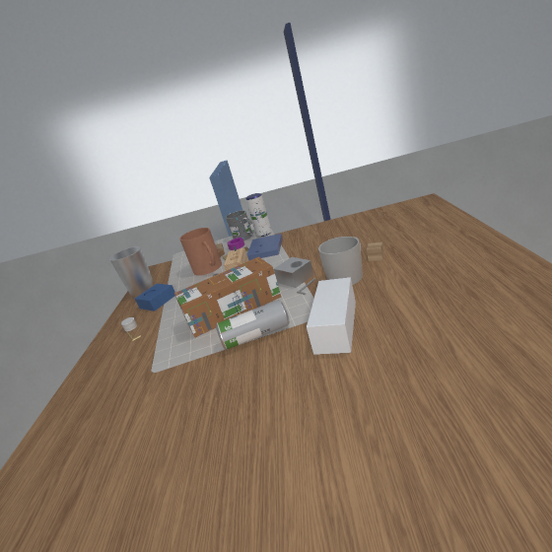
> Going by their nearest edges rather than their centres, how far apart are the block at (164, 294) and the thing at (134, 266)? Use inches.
1.5 inches
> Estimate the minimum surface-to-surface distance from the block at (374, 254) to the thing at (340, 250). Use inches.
0.5 inches
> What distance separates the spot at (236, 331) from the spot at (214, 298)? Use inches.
4.5 inches
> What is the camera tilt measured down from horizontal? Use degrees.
25°
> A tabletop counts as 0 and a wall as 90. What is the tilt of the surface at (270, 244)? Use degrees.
0°
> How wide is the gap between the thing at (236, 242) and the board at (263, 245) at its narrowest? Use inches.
1.4 inches
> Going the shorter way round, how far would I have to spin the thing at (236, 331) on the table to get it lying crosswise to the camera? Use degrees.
17°
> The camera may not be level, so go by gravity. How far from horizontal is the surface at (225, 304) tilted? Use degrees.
90°
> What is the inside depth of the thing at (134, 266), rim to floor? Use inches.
4.7 inches
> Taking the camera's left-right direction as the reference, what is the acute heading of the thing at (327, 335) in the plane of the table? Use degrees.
76°
